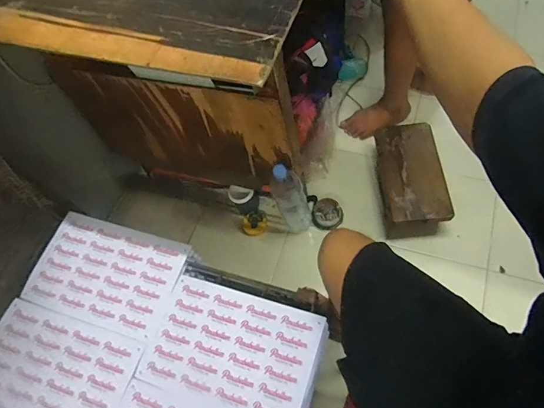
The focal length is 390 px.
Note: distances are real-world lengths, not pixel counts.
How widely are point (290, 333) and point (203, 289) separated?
0.21 m

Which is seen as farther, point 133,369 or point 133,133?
point 133,133

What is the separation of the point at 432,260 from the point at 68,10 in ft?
3.41

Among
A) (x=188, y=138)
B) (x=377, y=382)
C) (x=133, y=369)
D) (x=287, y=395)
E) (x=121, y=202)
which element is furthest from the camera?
(x=121, y=202)

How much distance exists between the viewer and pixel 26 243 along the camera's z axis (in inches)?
39.21

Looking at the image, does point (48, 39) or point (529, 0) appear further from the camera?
point (529, 0)

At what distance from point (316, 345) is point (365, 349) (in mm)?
172

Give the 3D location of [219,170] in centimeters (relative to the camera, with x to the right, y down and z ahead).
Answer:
(-14.9, -9.7, 114.2)

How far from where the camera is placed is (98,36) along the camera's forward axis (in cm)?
55.3

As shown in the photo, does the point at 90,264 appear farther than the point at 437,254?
No

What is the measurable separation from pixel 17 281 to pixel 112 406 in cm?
38.8

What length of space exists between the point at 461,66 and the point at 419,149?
2.677 ft

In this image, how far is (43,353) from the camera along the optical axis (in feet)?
2.67

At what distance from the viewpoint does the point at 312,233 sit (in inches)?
48.39

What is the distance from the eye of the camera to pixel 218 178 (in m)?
1.16

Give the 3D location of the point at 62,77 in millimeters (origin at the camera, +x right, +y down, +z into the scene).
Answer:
(-490, -300, 970)

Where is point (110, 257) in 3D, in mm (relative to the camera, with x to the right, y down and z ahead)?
(-353, 120, 890)

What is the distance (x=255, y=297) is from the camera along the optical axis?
2.586 feet

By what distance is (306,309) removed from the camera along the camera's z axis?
2.463 feet

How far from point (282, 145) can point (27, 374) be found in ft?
2.29

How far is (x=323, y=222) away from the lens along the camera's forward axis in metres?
1.20

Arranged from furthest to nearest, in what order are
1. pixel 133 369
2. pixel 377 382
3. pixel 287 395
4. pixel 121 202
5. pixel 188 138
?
pixel 121 202, pixel 188 138, pixel 133 369, pixel 287 395, pixel 377 382

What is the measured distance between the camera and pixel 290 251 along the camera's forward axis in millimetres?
1185
